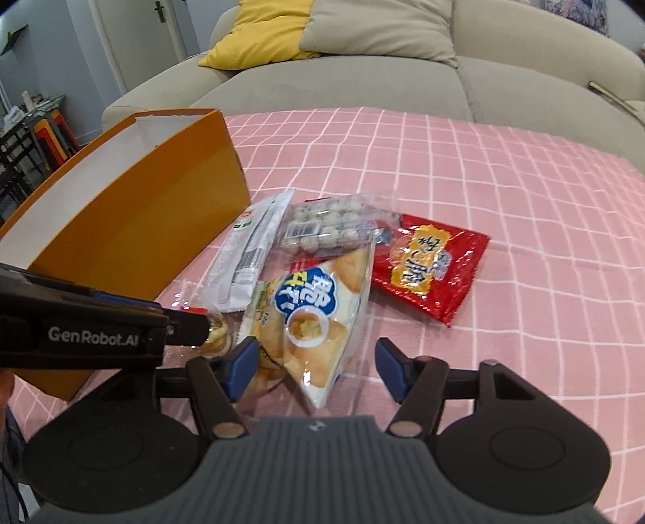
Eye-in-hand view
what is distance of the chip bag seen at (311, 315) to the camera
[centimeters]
14.1 cm.
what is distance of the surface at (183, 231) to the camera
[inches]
10.1 in.
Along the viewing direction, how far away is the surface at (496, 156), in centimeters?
32.6 cm.
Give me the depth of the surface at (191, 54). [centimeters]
211.3 cm.
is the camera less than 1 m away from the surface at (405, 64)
Yes.
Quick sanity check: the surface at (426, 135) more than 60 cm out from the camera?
No.
